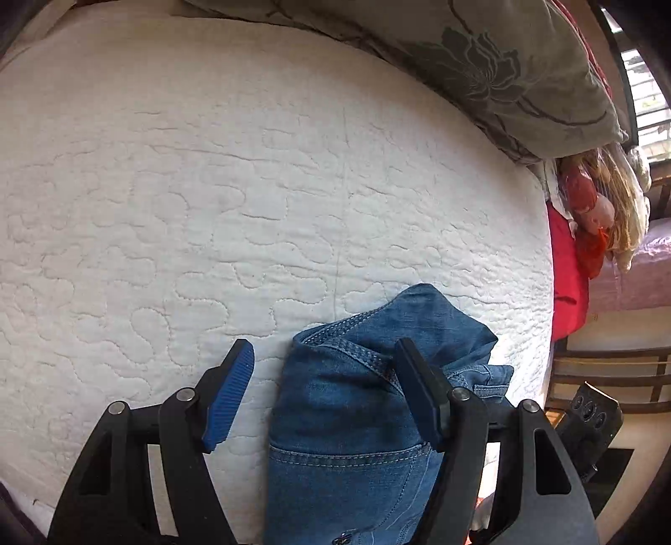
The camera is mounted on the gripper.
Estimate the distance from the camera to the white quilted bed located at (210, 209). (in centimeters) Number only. 13.0
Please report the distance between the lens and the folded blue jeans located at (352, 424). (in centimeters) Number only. 11.9
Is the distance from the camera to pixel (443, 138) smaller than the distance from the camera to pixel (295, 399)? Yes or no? No.
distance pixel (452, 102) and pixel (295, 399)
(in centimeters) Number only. 39.0
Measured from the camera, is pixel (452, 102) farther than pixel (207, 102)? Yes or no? Yes.
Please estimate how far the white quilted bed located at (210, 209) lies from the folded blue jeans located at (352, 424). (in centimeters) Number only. 13.9
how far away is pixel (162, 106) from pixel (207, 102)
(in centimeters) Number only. 3.2
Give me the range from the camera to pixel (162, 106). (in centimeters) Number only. 11.9
